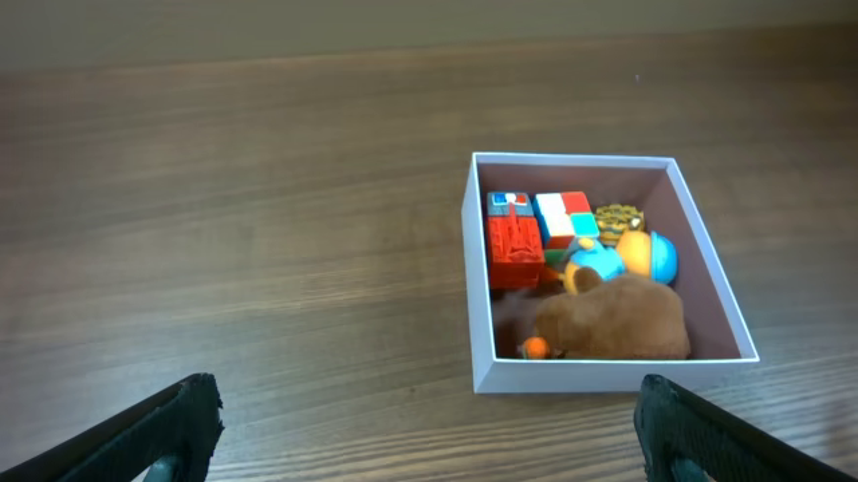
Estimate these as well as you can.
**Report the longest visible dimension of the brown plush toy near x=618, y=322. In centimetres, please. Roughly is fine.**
11 centimetres.

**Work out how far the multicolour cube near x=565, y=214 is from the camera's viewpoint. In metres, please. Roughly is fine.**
0.41 metres.

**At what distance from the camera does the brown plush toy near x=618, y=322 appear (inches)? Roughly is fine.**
13 inches.

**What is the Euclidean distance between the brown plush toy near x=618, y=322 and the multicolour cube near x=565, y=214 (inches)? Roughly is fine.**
5 inches.

